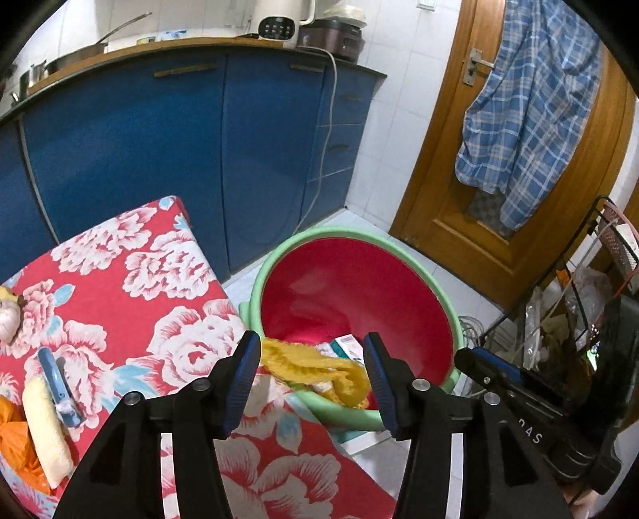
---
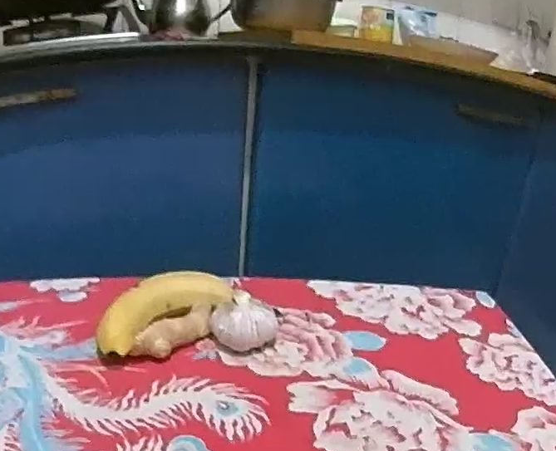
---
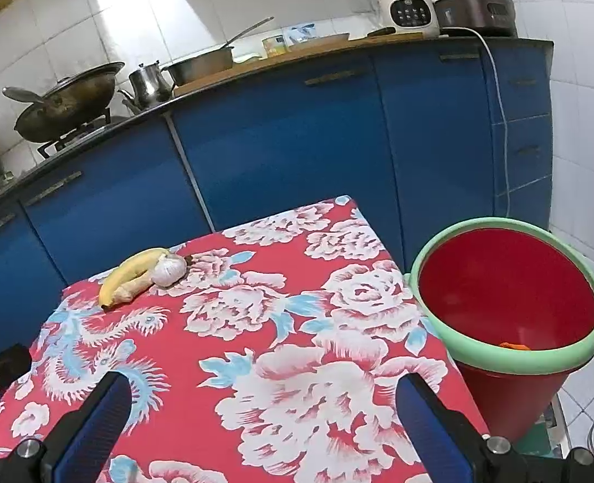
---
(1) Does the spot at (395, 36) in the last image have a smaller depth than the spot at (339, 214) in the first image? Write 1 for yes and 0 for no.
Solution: 1
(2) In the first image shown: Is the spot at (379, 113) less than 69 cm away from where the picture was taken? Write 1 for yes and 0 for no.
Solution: 0
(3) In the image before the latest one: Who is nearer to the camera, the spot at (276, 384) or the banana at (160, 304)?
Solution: spot at (276, 384)
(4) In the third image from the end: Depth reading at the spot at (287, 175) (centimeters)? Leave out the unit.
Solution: 81.9
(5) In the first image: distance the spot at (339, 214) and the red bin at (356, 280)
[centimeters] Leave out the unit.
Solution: 99.9
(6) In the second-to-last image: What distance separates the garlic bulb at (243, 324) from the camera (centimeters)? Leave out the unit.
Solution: 40.1
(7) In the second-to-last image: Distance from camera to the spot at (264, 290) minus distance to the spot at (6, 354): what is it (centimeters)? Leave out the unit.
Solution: 13.3
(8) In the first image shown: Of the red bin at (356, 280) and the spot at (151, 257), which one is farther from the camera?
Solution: red bin at (356, 280)
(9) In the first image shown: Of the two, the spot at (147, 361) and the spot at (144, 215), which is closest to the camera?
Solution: spot at (147, 361)
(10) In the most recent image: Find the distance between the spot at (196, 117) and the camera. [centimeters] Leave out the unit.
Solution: 64.1
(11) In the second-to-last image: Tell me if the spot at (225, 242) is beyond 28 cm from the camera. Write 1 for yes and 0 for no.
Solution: 1
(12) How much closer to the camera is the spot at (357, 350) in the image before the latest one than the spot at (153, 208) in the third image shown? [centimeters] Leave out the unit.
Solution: 25.2
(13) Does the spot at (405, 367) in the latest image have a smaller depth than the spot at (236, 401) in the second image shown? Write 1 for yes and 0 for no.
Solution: 1
